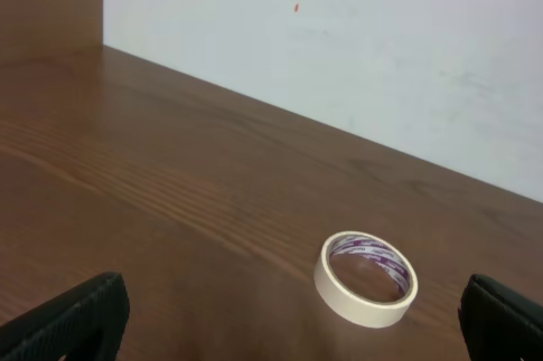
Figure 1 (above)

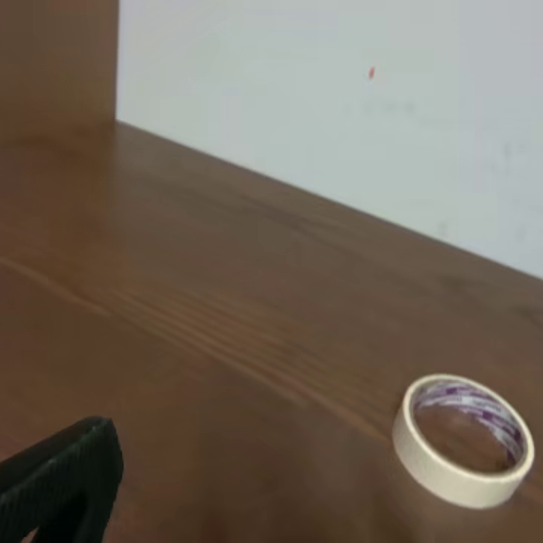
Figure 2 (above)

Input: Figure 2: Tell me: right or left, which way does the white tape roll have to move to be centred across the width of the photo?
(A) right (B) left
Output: (B)
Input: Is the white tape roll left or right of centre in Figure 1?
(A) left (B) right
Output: (B)
